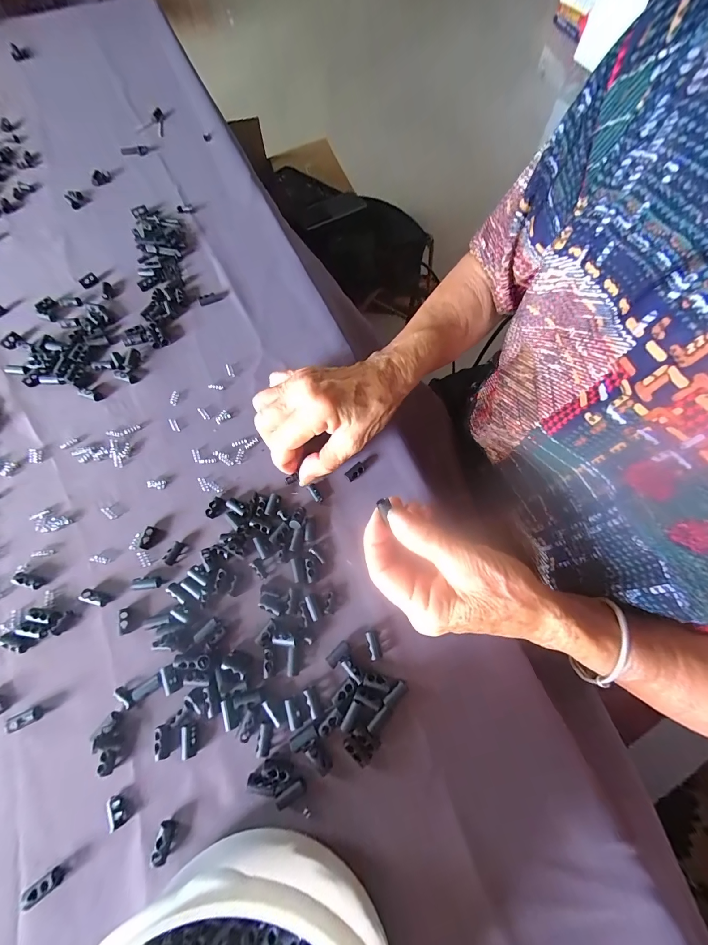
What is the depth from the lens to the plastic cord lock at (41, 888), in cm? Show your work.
Opposite edges: (19, 907), (67, 867)
True span across the line of sight ~ 3.6 cm
Apparent span = sqrt((67 - 19)**2 + (907 - 867)**2) = 62 px
Focal length ~ 340 px
Depth = focal length * true span / apparent span = 340 * 3.6 / 62 = 19.7 cm
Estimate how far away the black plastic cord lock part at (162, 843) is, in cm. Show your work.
Opposite edges: (172, 818), (156, 867)
True span across the line of sight ~ 3.1 cm
Apparent span = sqrt((172 - 156)**2 + (867 - 818)**2) = 52 px
Depth = focal length * true span / apparent span = 340 * 3.1 / 52 = 20.3 cm
